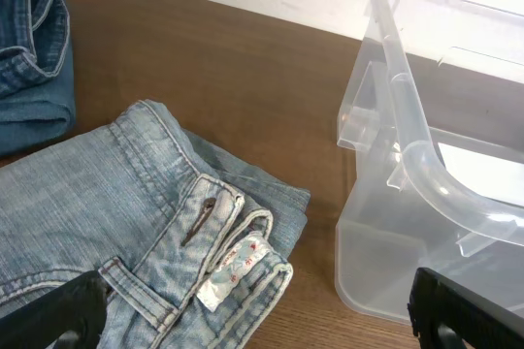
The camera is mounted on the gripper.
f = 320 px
With respect to the gripper tips, the lateral displacement of the light denim @ (90, 207) is 10.3cm left.
To grasp the container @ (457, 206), the jaws have to slide right.
The remaining forward travel before the fingers are even with the jeans @ (11, 52) is 17.7cm.
Measured along the approach axis, the fingertips are short of the light denim @ (90, 207) by 9.2cm.
To point right at the jeans @ (11, 52), I need to shift 18.5cm left and 5.2cm up.
